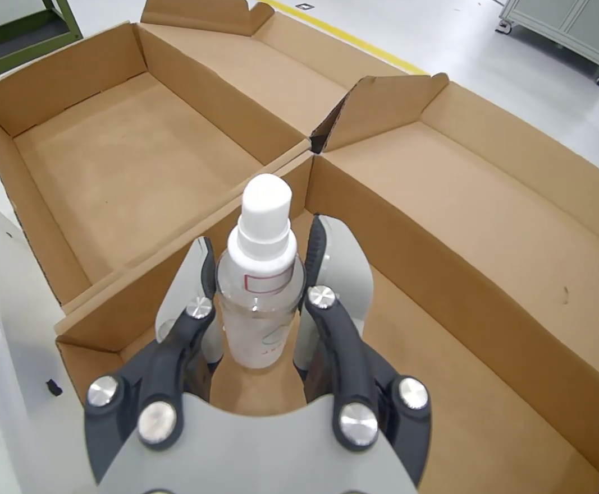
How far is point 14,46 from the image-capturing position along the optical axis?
69.9 centimetres

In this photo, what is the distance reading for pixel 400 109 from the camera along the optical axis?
27.5 cm

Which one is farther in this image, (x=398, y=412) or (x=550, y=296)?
(x=550, y=296)

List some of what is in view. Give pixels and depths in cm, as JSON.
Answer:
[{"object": "small spray bottle", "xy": [259, 290], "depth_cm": 10.1}]

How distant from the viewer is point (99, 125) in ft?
0.983

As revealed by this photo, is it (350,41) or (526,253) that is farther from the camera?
(350,41)

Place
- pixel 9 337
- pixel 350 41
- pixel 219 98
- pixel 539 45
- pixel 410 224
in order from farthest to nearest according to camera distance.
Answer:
pixel 539 45, pixel 350 41, pixel 219 98, pixel 410 224, pixel 9 337

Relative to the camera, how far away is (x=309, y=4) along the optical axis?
1.907m

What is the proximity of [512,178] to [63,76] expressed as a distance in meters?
0.546

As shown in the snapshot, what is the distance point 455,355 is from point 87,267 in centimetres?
31.4

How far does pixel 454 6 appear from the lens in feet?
6.654

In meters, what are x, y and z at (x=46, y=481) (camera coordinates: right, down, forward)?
(-0.096, 0.091, 0.086)

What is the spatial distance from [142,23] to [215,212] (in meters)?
0.330

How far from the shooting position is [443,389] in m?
0.203

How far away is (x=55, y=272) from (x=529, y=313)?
303 mm

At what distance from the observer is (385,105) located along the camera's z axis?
244 mm

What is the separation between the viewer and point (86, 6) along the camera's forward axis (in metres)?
1.758

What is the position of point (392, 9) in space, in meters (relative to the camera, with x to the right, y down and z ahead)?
(0.702, -1.781, 1.929)
